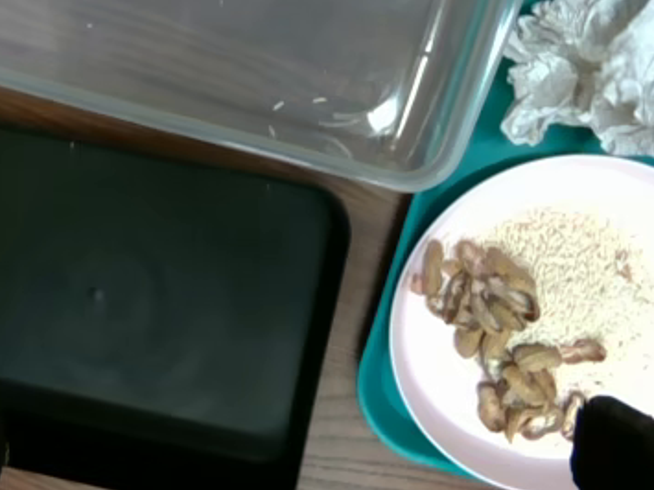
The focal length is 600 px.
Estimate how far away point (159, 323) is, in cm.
34.6
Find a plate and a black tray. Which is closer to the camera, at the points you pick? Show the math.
Plate: at (607, 186), depth ≈ 30.3 cm
Black tray: at (81, 282), depth ≈ 34.6 cm
Compare the depths: 30.3 < 34.6
Answer: plate
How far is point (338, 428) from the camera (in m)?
0.350
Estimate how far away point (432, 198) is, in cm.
31.8
